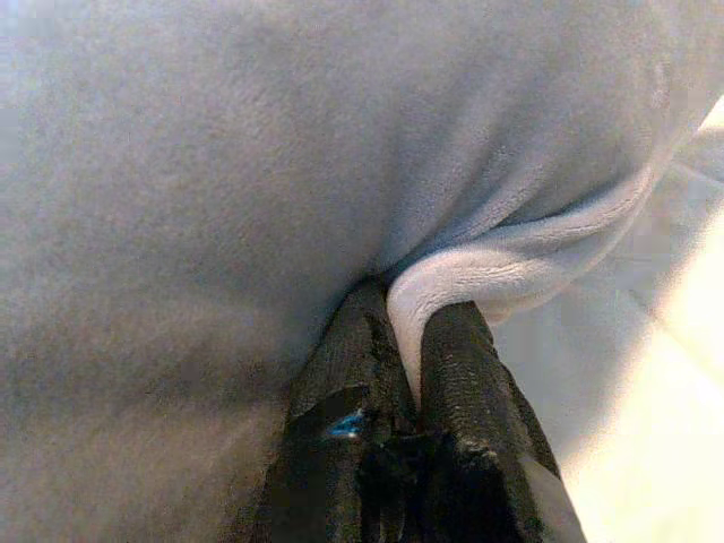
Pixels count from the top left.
Check if the spot at pixel (134, 101) is closer to camera than the spot at pixel (415, 316).
Answer:
Yes.
How far does the camera sit from the spot at pixel (390, 110)?
Answer:
70 mm.
Which lies at the greater depth: the spot at pixel (496, 191) or the spot at pixel (320, 24)?
Answer:
The spot at pixel (496, 191).
Depth check: which is nearer the camera, the spot at pixel (622, 45) or the spot at pixel (638, 363)?
Answer:
The spot at pixel (622, 45).
How far is the spot at pixel (622, 45) located from the spot at pixel (320, 24)?
Answer:
56 mm.
